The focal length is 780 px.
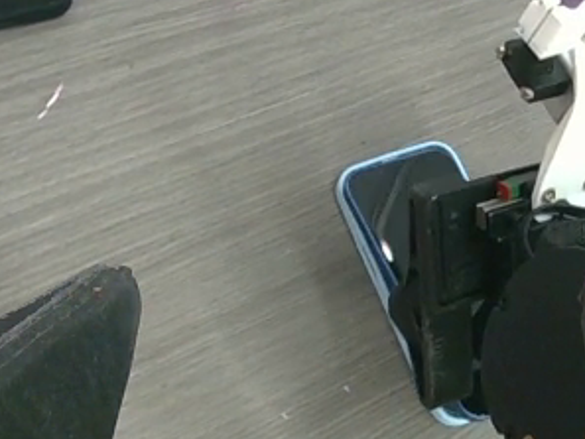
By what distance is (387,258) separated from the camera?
0.41 m

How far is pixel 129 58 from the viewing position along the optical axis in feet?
1.42

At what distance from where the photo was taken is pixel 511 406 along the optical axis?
0.20 metres

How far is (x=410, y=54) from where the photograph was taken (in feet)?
1.55

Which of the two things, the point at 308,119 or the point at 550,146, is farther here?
the point at 308,119

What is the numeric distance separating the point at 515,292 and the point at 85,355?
119 millimetres

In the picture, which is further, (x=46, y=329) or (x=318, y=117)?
(x=318, y=117)

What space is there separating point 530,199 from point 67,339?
20.4 centimetres

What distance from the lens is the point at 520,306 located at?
7.88 inches

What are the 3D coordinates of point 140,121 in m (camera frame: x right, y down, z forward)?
(-0.080, -0.053, 0.423)

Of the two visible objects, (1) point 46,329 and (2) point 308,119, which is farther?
(2) point 308,119

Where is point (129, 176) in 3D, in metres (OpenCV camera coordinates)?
(-0.084, -0.023, 0.411)

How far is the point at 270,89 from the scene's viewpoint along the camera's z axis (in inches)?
17.53

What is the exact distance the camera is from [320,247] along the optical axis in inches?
16.51

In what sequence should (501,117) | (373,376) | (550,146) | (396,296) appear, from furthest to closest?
(501,117), (373,376), (396,296), (550,146)

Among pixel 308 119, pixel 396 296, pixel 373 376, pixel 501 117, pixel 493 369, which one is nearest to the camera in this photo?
pixel 493 369

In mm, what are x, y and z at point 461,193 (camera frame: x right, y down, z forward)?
(63, -9, 280)

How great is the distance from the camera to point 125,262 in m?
0.40

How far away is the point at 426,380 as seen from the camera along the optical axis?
0.31 m

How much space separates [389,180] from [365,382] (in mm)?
110

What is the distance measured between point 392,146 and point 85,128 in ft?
0.56

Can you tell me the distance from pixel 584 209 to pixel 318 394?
0.579 ft

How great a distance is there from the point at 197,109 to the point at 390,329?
160 millimetres
